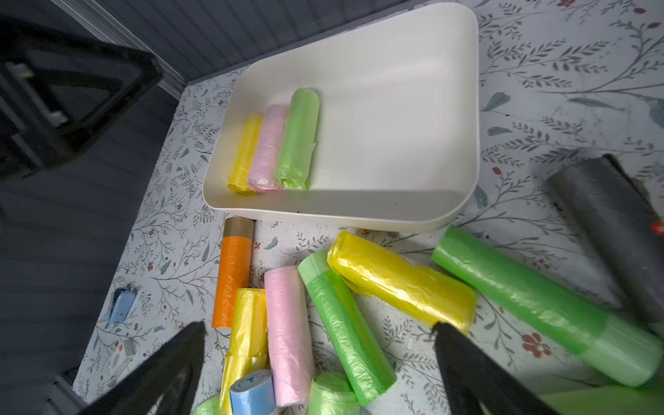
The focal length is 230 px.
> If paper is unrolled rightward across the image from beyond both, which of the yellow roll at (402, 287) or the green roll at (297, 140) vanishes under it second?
The yellow roll
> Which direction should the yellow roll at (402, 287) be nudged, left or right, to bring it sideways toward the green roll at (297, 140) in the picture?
Left
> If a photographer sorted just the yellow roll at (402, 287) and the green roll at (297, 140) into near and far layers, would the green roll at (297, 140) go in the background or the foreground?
The background
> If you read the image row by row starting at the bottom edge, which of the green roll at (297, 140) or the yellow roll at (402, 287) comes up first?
The yellow roll
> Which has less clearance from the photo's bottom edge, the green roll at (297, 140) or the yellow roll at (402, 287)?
The yellow roll
